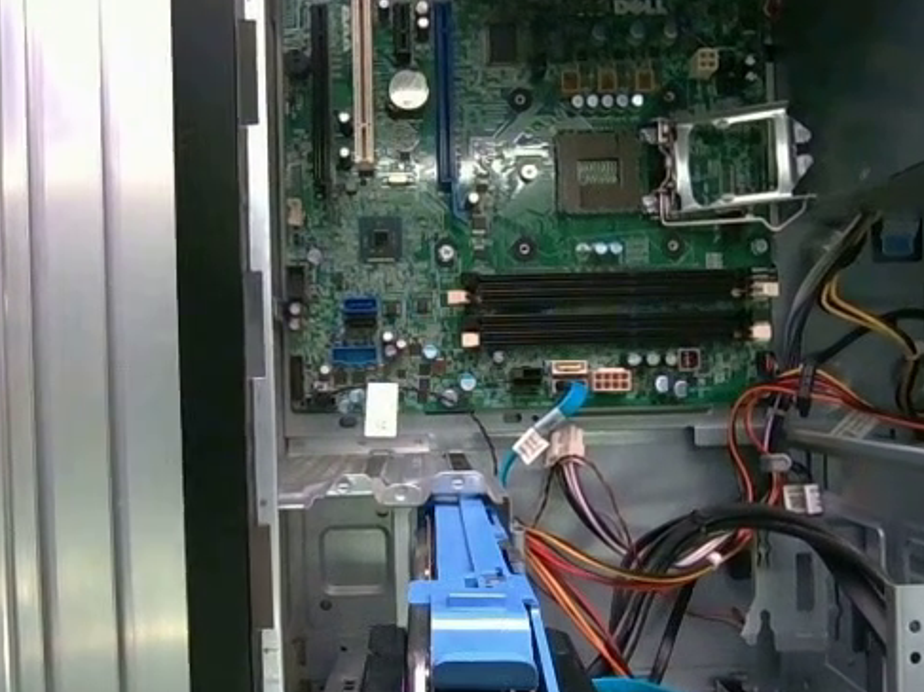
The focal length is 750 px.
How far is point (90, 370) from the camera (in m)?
0.40
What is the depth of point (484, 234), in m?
0.38
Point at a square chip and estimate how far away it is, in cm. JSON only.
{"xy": [594, 162], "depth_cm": 37.6}
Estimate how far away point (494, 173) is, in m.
0.38
